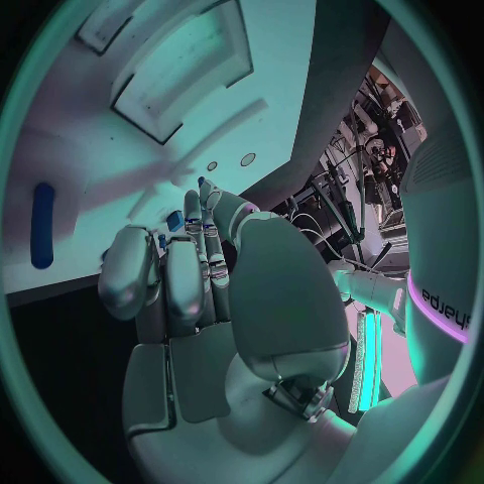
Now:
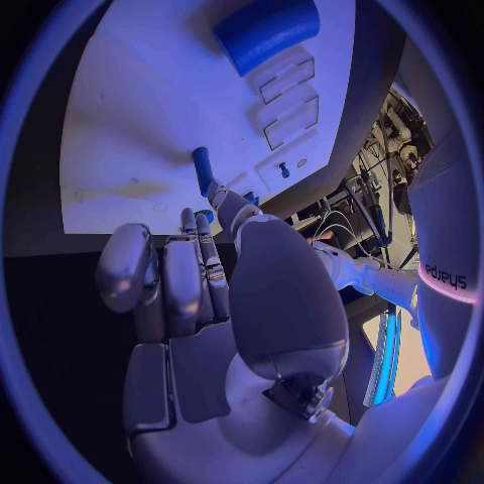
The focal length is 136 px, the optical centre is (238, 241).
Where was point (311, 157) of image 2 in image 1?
[264, 150]
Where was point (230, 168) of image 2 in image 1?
[125, 187]
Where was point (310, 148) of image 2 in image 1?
[260, 136]
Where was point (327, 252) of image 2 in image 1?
hidden
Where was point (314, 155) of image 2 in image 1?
[269, 147]
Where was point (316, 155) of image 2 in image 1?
[272, 147]
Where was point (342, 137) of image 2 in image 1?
[310, 121]
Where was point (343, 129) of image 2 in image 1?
[311, 108]
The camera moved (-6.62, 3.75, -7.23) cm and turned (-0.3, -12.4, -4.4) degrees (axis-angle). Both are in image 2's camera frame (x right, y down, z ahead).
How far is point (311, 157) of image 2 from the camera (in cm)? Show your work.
Match in image 1: (264, 150)
Lens distortion: too large to triangulate
Depth by eye ~ 23.1 cm
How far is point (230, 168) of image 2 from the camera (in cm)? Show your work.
Match in image 1: (125, 187)
Lens distortion: too large to triangulate
Depth by eye ~ 18.8 cm
